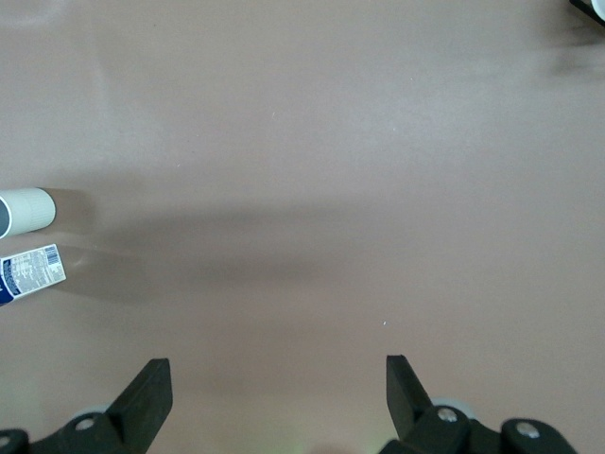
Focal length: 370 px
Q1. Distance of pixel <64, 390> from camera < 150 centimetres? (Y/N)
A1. Y

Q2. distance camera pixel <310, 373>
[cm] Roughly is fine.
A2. Estimated at 67 centimetres.

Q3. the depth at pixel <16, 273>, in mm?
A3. Looks like 592 millimetres.

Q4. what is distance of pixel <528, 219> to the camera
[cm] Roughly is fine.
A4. Close to 57 centimetres.

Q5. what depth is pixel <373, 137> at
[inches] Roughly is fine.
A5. Somewhere near 23 inches.

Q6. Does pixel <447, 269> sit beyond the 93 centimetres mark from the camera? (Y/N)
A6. N

